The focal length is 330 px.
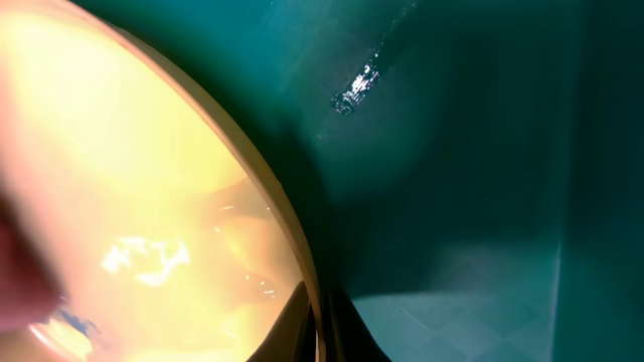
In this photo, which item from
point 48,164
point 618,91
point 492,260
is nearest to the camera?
point 618,91

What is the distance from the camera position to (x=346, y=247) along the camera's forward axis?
9.1cm

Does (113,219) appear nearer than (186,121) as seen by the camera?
No

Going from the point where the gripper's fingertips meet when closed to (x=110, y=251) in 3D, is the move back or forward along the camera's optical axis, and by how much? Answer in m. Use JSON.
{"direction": "forward", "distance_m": 0.025}

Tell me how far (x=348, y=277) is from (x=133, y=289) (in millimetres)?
87

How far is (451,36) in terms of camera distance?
6.5cm

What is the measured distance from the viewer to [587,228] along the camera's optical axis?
7.1 cm

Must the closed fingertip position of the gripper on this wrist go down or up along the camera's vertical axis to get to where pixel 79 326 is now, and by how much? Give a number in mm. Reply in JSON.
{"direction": "down", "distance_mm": 31}

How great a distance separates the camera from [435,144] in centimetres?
7.5

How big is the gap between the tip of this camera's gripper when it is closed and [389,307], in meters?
0.021

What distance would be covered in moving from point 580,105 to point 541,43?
1.4cm

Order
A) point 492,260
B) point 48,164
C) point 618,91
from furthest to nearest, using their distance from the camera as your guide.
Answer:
point 48,164 → point 492,260 → point 618,91

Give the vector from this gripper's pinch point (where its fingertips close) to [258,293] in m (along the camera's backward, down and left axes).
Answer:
(-0.010, 0.002, 0.019)

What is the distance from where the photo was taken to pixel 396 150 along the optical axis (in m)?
0.077

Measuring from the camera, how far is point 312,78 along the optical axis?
7.6cm

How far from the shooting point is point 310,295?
0.283ft

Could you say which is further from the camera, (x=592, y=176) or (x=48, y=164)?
(x=48, y=164)

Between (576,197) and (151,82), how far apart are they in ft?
0.344

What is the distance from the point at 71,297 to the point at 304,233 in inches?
4.68

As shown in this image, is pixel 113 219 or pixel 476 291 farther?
pixel 113 219

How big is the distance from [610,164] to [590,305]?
0.036 m

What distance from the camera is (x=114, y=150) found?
0.099 metres

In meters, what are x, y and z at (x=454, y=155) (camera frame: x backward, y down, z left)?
(-0.075, -0.006, -0.031)

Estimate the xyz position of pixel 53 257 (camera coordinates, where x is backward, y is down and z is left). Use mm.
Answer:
(-132, 32, 109)

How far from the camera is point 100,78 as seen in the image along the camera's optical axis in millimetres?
90

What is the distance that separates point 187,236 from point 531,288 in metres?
0.099

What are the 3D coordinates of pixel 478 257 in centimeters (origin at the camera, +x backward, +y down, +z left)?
(-8.2, 2.0, -4.0)
